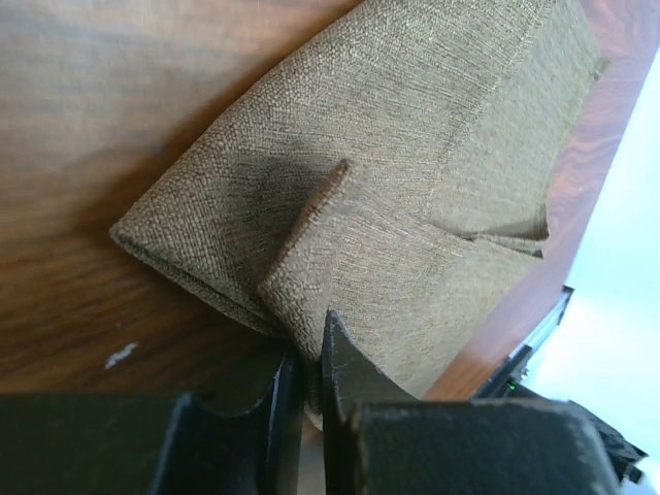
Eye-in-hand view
whats closer to the camera the surface at column 131, row 44 or the surface at column 296, row 239
(1) the surface at column 131, row 44 (2) the surface at column 296, row 239
-> 1
Say the depth of the surface at column 510, row 156.
(1) 114.0 centimeters (2) 52.5 centimeters (3) 24.1 centimeters
-> 3
Calculate the distance from the surface at column 506, row 72 to the surface at column 510, row 156.
(1) 5.7 centimeters (2) 2.9 centimeters
-> 1
From where the camera is, is the surface at column 341, row 170 the more distant one compared to the surface at column 506, row 72?
(1) No (2) Yes
-> 1
Say whether the surface at column 168, row 84 sits closer to the lens than the surface at column 369, row 36 does.
(1) Yes (2) No
-> 1
